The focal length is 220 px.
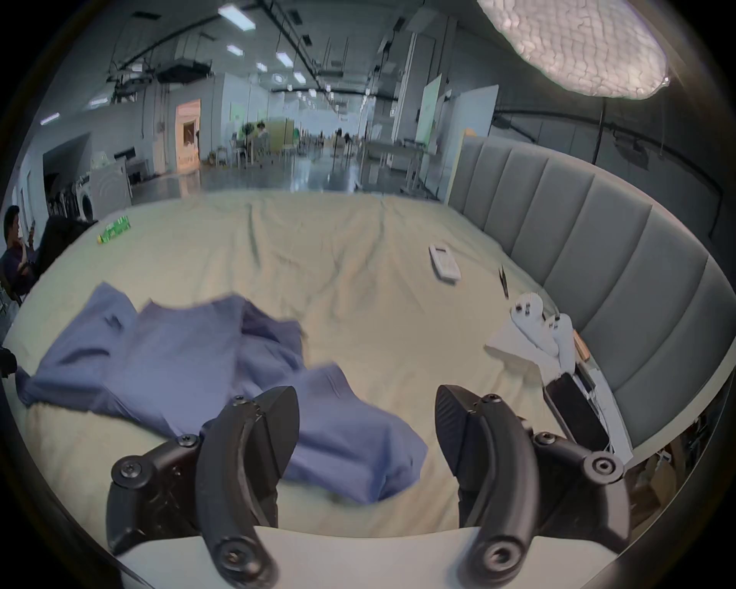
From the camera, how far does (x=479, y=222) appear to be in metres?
0.718

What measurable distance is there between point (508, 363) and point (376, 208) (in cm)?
64.1

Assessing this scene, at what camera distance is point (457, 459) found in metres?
0.066

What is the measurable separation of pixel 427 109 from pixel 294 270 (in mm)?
4253

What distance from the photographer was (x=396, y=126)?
14.539 ft

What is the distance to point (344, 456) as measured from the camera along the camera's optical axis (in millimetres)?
157

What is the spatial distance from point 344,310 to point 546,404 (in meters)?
0.352

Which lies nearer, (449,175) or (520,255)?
(520,255)

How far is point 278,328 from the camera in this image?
0.262m

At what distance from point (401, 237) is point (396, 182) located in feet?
12.727

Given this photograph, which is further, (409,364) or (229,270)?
(229,270)

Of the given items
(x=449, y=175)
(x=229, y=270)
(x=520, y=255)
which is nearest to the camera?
(x=229, y=270)

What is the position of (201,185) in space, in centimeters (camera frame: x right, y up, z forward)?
(-324.2, 213.3, 305.4)

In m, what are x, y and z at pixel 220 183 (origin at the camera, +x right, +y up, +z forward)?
(-2.734, 2.062, 3.067)

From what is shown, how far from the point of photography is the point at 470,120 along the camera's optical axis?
2.010 meters

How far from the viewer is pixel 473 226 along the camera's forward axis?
735 mm

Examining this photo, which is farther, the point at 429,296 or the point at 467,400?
the point at 429,296

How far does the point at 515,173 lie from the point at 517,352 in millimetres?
561

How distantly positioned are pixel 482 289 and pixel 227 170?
5.967 m

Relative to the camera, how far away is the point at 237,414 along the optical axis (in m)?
0.060

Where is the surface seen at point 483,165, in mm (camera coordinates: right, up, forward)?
(433, 483, 649)

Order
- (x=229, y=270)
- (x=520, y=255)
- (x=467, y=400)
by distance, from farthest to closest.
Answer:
(x=520, y=255) → (x=229, y=270) → (x=467, y=400)

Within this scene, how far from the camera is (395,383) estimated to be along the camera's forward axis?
0.250 m
